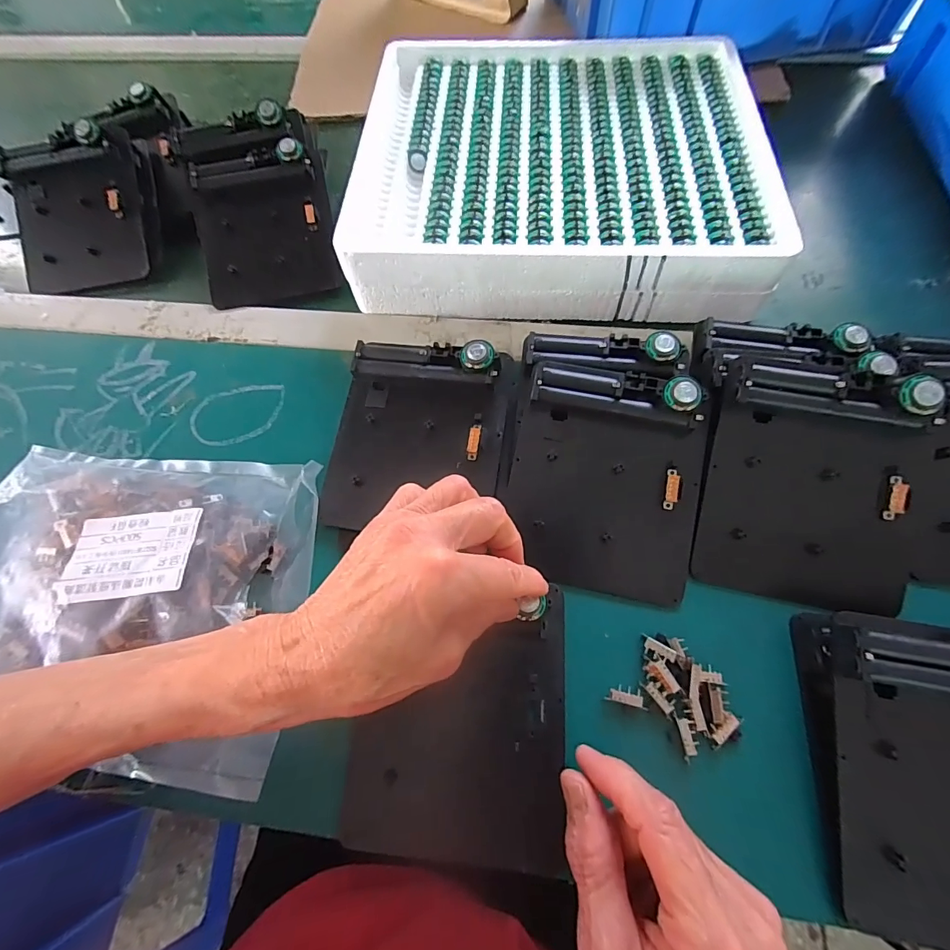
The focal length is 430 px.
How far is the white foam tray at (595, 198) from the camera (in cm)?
36.9
